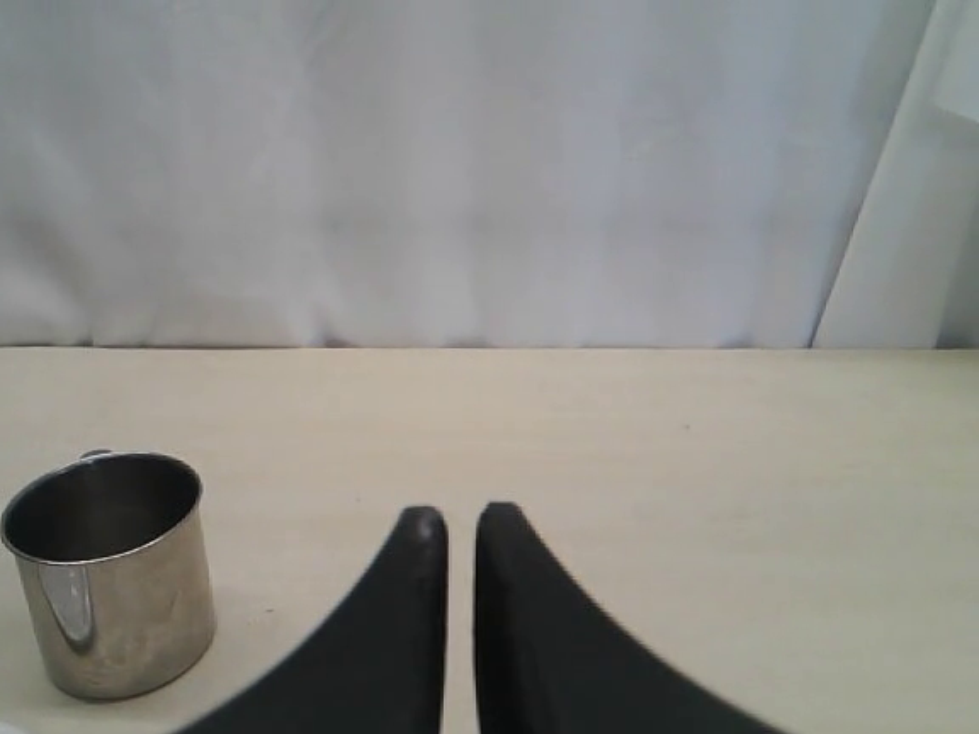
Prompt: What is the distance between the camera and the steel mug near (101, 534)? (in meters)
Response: 0.418 m

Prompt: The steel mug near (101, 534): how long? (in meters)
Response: 0.112 m

